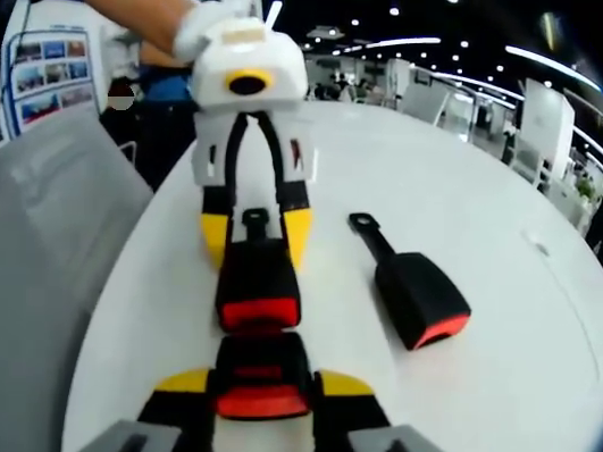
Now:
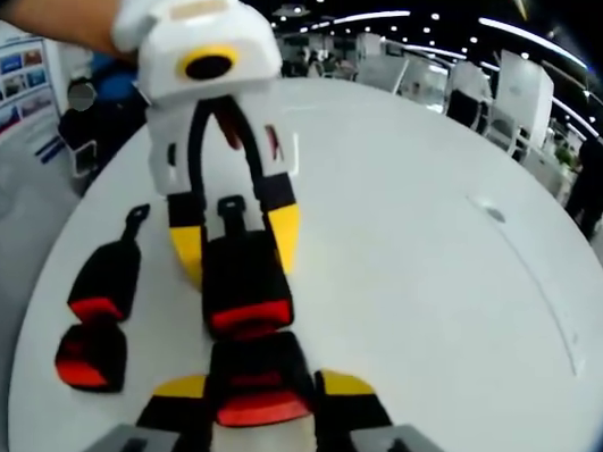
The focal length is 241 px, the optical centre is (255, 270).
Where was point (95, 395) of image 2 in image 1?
[255, 427]
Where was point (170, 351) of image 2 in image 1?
[355, 364]
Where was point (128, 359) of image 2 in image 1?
hidden
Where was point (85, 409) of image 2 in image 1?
[237, 446]
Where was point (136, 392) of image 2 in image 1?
hidden
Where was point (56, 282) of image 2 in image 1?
[146, 279]
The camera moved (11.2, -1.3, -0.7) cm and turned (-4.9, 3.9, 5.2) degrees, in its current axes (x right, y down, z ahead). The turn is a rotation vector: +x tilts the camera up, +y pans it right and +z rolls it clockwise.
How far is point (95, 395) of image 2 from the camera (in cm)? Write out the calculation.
Same point in image 1: (255, 427)
Lens distortion: too large to triangulate
Estimated depth ≈ 12.5 cm
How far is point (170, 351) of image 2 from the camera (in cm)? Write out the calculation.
Same point in image 1: (355, 364)
Lens distortion: too large to triangulate
Estimated depth ≈ 14.6 cm
